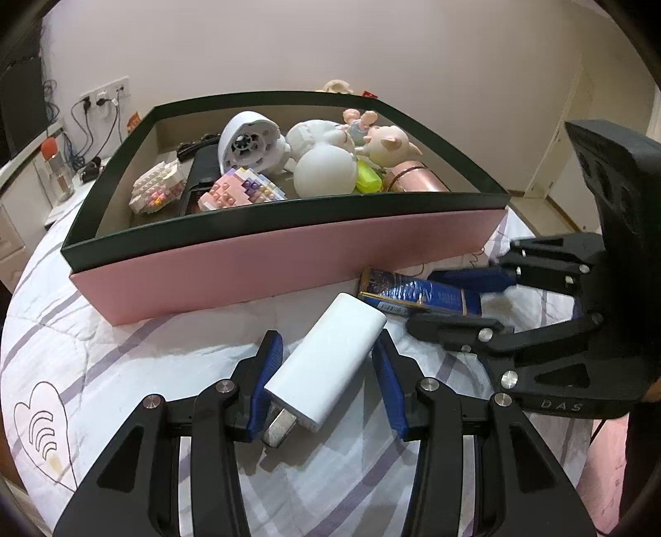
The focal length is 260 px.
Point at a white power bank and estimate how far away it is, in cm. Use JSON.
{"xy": [310, 381], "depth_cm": 7.7}
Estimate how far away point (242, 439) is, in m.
0.063
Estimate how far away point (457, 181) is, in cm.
19.9
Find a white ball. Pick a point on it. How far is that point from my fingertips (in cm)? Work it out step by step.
Where the fingertips would meet: pixel (324, 338), depth ≈ 13.1 cm
White ball: pixel (326, 170), depth ≈ 15.4 cm
Ahead = object depth − fingertip depth = 15.4 − 13.1 = 2.3 cm
Right of the fingertips ≈ 0.2 cm
Down from the fingertips ≈ -9.9 cm
Total distance = √(ahead² + right² + down²) = √(2.3² + 0.2² + (-9.9)²) = 10.2 cm
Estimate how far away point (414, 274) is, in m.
0.162
